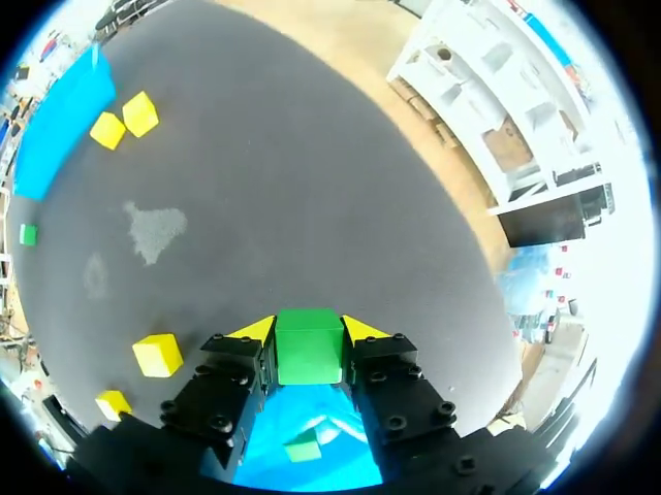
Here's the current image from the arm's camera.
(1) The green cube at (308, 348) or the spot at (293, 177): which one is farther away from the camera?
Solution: spot at (293, 177)
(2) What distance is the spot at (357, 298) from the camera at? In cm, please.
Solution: 17.6
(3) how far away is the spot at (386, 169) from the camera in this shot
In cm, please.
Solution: 19.0
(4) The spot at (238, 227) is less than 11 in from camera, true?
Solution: yes
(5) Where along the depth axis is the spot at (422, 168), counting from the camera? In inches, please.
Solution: 7.7
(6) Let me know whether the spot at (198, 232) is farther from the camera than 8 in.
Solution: no
